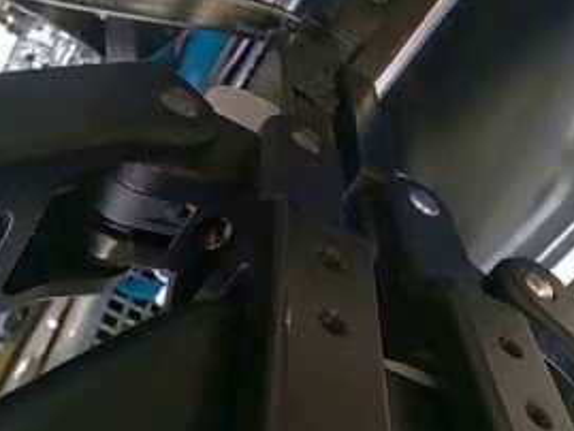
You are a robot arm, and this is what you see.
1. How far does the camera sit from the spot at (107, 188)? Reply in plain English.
Along the camera's viewing axis, the spot at (107, 188) is 10.3 centimeters out.
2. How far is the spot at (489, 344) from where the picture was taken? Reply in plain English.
From the lens, the spot at (489, 344) is about 9.2 centimeters away.
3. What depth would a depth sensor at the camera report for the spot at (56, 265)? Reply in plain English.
Along the camera's viewing axis, the spot at (56, 265) is 10.3 centimeters out.
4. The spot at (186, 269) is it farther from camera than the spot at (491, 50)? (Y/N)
N.
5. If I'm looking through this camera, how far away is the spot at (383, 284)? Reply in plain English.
The picture puts the spot at (383, 284) at a depth of 11.4 centimeters.
